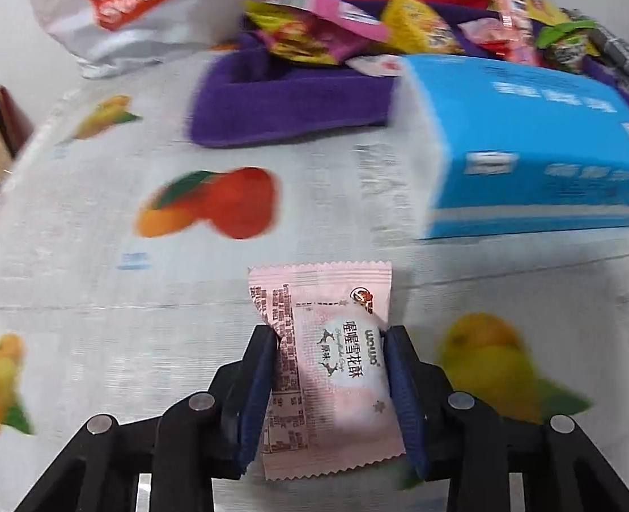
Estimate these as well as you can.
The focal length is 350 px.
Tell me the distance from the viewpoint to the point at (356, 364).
10.7 cm
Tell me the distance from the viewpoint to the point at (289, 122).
19.1 cm
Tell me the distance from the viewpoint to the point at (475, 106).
12.1 cm
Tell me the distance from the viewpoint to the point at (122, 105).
26.4 cm
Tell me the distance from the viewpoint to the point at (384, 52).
23.6 cm
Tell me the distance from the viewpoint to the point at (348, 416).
10.2 cm
